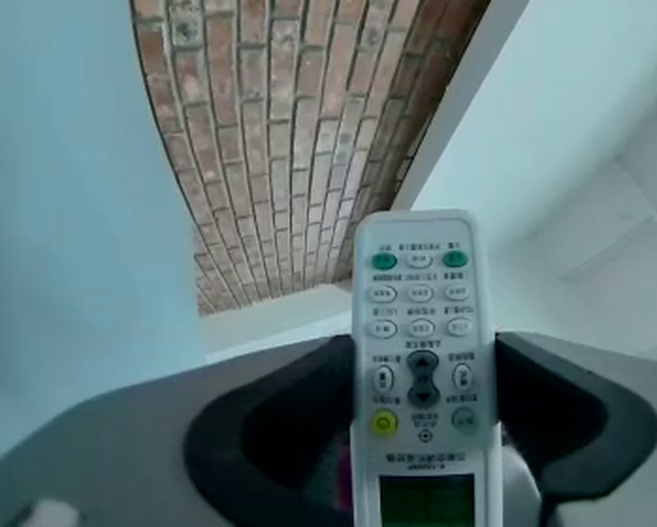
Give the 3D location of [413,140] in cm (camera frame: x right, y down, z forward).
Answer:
(24.4, -37.1, 77.2)

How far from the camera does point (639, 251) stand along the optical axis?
1351mm

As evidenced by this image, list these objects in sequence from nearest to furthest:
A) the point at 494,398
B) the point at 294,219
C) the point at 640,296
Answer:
1. the point at 494,398
2. the point at 294,219
3. the point at 640,296

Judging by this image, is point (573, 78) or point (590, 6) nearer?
point (590, 6)

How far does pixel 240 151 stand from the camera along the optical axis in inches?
25.99

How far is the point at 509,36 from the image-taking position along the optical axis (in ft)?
1.149

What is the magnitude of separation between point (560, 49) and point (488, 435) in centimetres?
77.3

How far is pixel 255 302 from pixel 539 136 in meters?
1.543

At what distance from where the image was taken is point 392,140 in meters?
0.753

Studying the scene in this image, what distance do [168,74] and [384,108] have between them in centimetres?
48.8

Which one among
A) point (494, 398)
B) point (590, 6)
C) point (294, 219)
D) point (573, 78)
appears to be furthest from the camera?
point (294, 219)

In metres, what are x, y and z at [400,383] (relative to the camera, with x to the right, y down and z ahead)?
(0.021, 0.039, 0.089)

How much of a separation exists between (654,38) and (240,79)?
1.257 m

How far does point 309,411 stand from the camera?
0.077m

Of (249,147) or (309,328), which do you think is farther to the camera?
(309,328)

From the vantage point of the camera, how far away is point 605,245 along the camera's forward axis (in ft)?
5.178

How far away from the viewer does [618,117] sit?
28.53 inches

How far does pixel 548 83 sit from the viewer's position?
0.481 meters

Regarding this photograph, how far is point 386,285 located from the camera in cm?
9.5

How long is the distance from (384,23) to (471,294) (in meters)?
0.586

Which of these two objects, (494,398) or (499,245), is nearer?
(494,398)

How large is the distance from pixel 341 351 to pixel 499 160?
3.130ft

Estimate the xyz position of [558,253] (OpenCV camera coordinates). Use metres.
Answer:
(2.041, 0.001, 2.029)
